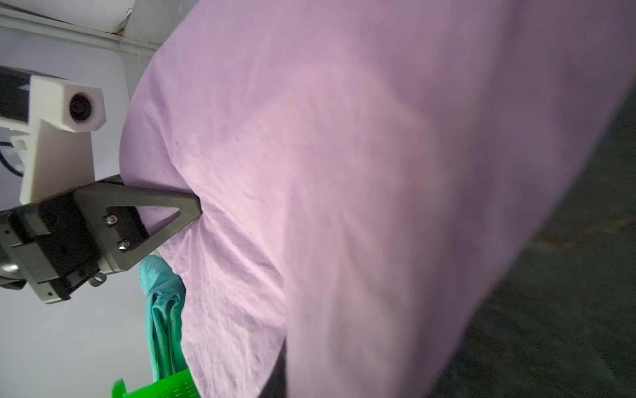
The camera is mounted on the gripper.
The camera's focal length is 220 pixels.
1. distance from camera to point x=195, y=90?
12.3 cm
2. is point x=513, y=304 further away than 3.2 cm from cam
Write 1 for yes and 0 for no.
1
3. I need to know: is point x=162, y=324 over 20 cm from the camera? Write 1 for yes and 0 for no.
1
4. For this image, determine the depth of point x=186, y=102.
13.1 cm
